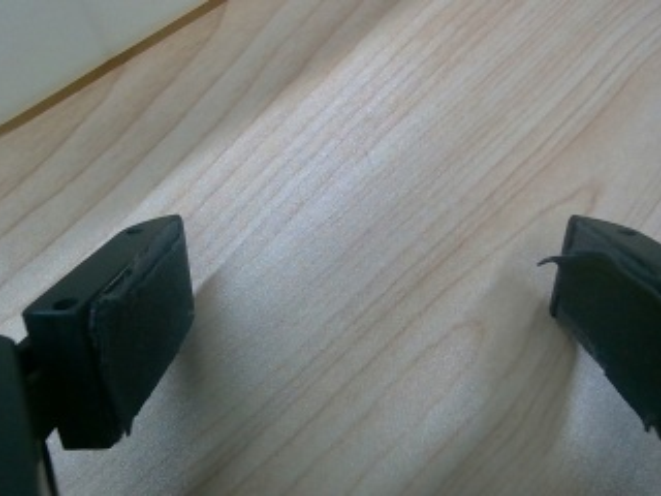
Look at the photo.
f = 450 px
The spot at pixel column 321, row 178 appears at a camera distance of 0.114 metres.
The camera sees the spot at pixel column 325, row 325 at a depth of 0.098 metres.
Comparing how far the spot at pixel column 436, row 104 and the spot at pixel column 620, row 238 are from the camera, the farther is the spot at pixel column 436, row 104.
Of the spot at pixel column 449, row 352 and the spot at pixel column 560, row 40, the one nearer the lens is the spot at pixel column 449, row 352.
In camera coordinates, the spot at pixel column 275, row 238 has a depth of 0.108 metres.
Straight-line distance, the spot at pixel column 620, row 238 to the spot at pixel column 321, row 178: 0.068 metres.
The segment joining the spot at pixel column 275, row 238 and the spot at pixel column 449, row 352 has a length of 0.047 metres.
